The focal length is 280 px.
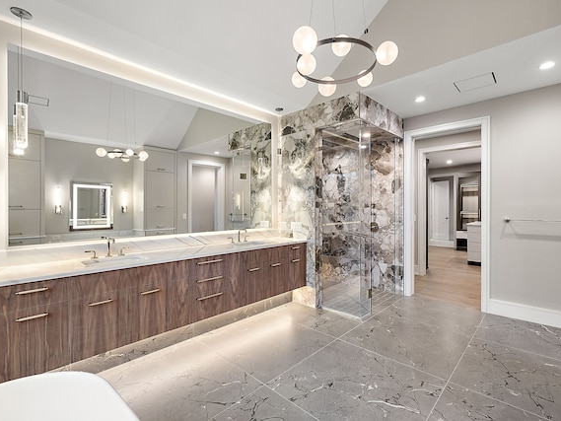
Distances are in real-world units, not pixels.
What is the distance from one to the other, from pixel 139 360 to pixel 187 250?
104 cm

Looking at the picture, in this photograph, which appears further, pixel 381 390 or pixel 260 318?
pixel 260 318

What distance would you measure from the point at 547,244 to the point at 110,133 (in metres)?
4.84

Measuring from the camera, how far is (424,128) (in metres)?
4.01

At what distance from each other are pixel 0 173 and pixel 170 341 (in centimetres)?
197

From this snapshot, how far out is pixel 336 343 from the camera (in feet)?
8.96

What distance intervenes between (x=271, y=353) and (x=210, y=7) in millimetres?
3127

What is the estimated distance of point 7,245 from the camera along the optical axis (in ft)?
7.08

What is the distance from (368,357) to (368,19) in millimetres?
3536

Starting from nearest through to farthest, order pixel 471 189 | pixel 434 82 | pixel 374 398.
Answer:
pixel 374 398 → pixel 434 82 → pixel 471 189

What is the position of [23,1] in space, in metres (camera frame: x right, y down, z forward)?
(-1.77, -1.44, 1.95)

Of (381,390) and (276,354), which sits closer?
(381,390)

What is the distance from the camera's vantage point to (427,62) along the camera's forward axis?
2.72m

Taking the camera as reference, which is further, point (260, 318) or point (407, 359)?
point (260, 318)

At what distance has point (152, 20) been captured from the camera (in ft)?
7.48

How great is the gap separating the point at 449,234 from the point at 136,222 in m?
8.96

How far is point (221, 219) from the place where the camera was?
354 centimetres

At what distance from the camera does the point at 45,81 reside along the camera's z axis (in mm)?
2358

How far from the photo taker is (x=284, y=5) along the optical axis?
2640mm

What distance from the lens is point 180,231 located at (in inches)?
125

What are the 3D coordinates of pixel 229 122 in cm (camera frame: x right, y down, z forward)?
(-67, -115, 363)

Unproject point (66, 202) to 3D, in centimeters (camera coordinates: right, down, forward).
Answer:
(-188, -7, 248)

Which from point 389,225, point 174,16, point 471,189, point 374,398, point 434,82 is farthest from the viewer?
point 471,189
